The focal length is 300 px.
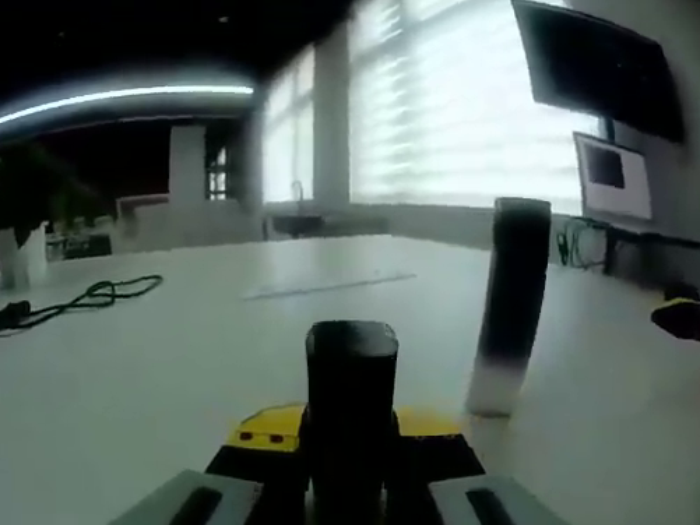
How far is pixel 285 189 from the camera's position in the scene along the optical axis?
3.198m

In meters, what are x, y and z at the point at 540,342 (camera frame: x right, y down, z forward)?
(0.188, 0.075, 0.240)

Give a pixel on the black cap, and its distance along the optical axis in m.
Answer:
(351, 409), 0.079 m

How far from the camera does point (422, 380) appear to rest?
195 millimetres

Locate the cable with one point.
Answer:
[11, 316]

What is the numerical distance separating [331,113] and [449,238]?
61.82 inches

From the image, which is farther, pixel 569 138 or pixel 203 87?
pixel 203 87

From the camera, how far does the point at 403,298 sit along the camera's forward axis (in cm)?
39.2

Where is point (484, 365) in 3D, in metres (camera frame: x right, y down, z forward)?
(0.075, 0.055, 0.145)

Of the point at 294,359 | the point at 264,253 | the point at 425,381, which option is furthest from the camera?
the point at 264,253

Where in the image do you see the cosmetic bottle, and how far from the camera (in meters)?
[509, 305], 0.134 meters

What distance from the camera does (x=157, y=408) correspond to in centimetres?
14.2

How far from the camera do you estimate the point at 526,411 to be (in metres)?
0.147

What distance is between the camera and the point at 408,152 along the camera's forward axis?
168.6 cm

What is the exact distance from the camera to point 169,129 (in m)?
3.842

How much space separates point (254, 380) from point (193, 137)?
205.79 inches

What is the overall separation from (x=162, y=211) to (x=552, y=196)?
5.207ft

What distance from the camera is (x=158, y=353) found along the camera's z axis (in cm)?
21.2

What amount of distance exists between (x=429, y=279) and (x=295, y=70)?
334.4 cm

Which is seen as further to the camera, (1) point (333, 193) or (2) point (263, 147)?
(2) point (263, 147)
